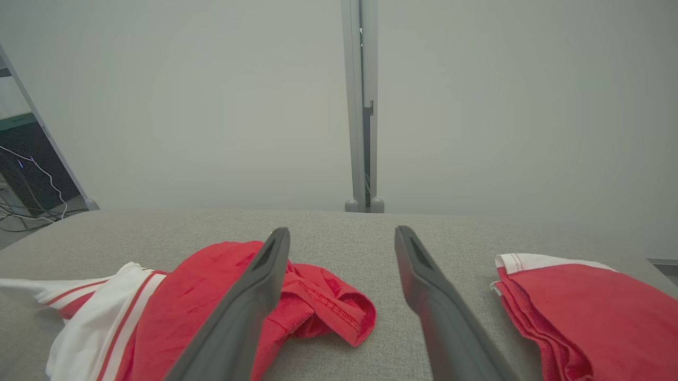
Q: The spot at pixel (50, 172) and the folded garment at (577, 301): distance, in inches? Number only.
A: 93.1
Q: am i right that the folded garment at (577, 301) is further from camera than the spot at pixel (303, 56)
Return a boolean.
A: False
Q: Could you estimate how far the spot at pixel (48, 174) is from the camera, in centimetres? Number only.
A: 151.4
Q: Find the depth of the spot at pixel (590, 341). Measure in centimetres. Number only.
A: 17.1
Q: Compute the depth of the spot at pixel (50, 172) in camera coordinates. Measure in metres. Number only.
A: 1.523
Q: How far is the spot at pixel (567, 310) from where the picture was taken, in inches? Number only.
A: 8.0
